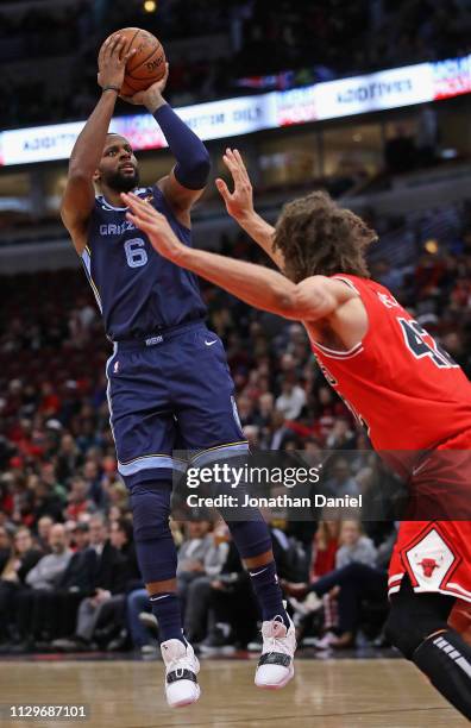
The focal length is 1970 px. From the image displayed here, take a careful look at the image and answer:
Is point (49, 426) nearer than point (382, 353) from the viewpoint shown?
No

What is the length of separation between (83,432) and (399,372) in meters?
24.0

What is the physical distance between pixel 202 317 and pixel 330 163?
39.6m

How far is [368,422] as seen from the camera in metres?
7.19

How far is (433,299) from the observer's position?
2838cm

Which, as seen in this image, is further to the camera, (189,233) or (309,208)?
(189,233)

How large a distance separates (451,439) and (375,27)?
37320mm

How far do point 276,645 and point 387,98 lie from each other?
1211 inches

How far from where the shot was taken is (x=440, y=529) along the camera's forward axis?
6839mm

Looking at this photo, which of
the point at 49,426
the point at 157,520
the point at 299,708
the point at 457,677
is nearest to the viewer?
the point at 457,677

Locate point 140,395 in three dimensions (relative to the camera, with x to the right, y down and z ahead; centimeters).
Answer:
(-43, 14, 903)

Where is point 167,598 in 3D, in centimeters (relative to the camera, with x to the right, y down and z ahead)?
(-31, 106, 888)

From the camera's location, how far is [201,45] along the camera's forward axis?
162ft

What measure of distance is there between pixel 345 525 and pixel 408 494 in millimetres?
10772

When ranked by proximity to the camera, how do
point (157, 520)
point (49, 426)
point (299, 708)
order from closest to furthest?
point (157, 520) < point (299, 708) < point (49, 426)

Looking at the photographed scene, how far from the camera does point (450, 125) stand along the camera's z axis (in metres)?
43.9

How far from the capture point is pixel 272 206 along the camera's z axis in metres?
44.6

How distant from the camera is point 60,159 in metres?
44.0

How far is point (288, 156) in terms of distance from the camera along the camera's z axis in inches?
1944

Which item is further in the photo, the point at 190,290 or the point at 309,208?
the point at 190,290

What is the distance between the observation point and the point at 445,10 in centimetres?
4081

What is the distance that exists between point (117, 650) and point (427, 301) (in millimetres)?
10169

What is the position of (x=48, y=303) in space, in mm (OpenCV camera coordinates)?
(-4255, -1364, 44674)
